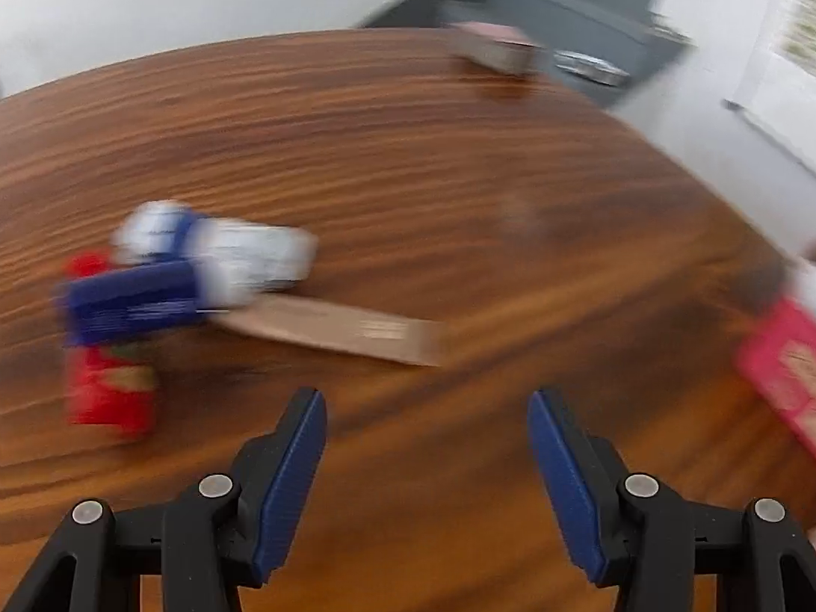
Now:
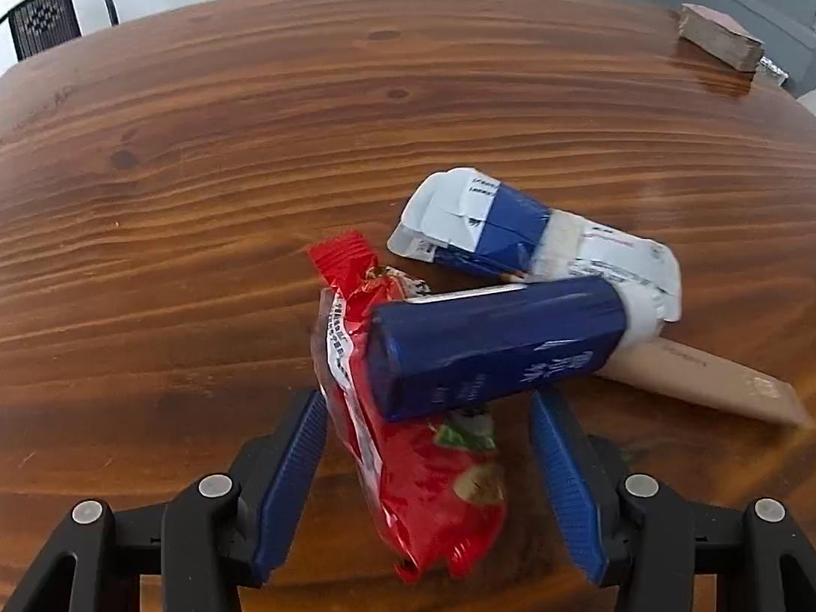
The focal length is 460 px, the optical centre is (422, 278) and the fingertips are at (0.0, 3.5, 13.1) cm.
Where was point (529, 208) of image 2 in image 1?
[188, 219]
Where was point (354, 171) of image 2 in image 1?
[118, 214]
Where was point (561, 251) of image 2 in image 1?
[200, 244]
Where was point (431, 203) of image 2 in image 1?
[132, 227]
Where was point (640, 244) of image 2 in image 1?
[263, 231]
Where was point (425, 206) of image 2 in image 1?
[129, 230]
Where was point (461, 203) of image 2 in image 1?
[150, 224]
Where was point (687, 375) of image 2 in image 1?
[286, 323]
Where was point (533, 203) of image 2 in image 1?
[193, 215]
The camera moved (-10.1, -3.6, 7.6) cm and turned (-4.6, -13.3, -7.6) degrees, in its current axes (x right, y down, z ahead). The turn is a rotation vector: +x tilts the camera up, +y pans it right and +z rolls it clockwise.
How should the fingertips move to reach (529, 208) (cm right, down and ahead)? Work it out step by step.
Same point in image 1: (188, 219)
Lens distortion: too large to triangulate
Depth ≈ 15.7 cm
Right of the camera ≈ 3.8 cm
Down from the camera ≈ -2.5 cm
From the fingertips = (right, down, depth) - fingertips = (3.8, -2.5, 15.7) - (0.0, 3.5, 13.1) = (3.8, -6.0, 2.6) cm
Between the fingers? no
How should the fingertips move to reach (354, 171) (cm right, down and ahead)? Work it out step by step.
Same point in image 1: (118, 214)
Lens distortion: too large to triangulate
Depth ≈ 21.6 cm
Right of the camera ≈ -3.3 cm
Down from the camera ≈ -5.2 cm
From the fingertips = (right, down, depth) - fingertips = (-3.3, -5.2, 21.6) - (0.0, 3.5, 13.1) = (-3.3, -8.7, 8.5) cm
Between the fingers? no
